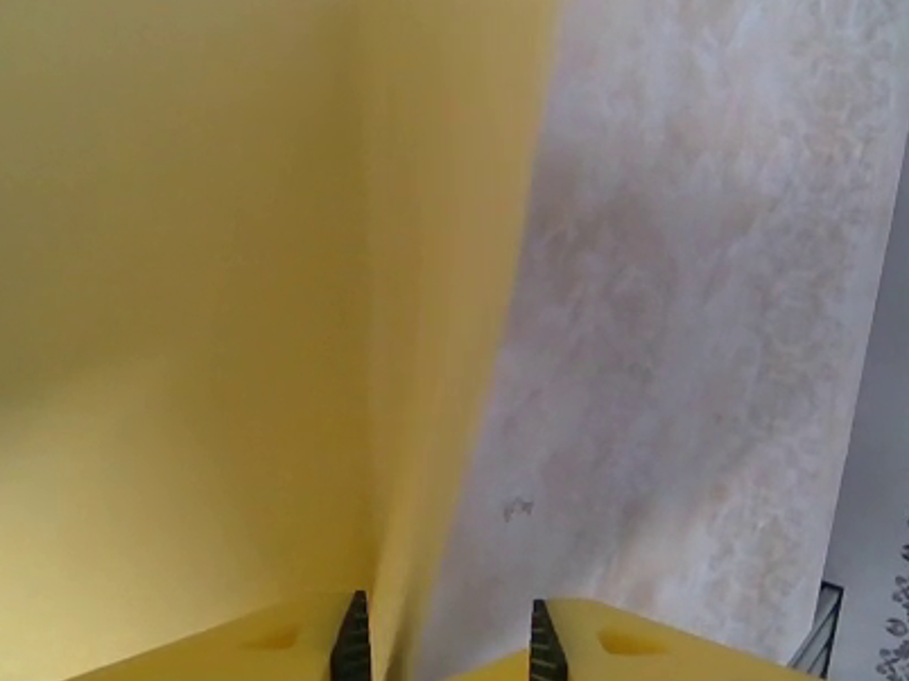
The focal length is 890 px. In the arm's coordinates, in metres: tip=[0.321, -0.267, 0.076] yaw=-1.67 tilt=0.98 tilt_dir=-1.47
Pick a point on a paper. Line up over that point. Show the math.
Paper: pixel (75, 329)
Where the gripper would land: (109, 485)
Gap right in the image ~ -0.002 m
Gap up in the image ~ 0.024 m
Image right, in the arm's axes = (cos(yaw), sin(yaw)) = (cos(-1.67), sin(-1.67)) = (-0.099, -0.995)
Image up, in the arm's axes = (-sin(yaw), cos(yaw)) = (0.995, -0.099)
Move = gap right * image right + gap up * image up = -0.002 * (-0.099, -0.995) + 0.024 * (0.995, -0.099) = (0.024, 0.000) m
New position = tip + move = (0.321, -0.267) + (0.024, 0.000) = (0.345, -0.267) m
Distance to move = sqrt(0.024**2 + 0.000**2) = 0.024 m
Lined up already (within 0.02 m)? 0.024 >= 0.02, so no
